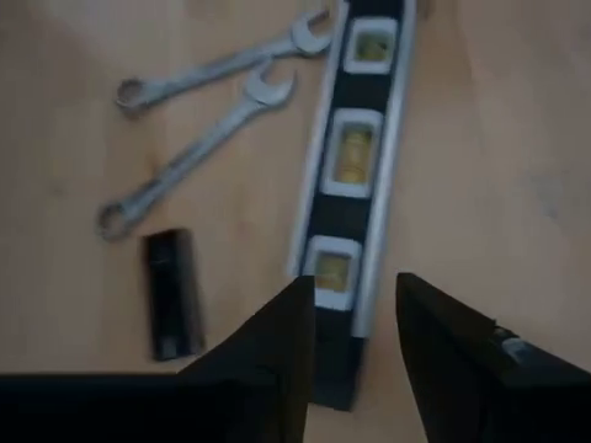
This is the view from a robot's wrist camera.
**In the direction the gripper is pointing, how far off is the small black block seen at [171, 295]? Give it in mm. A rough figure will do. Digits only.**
81

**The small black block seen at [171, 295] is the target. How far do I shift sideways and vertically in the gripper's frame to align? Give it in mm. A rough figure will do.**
left: 84; down: 48

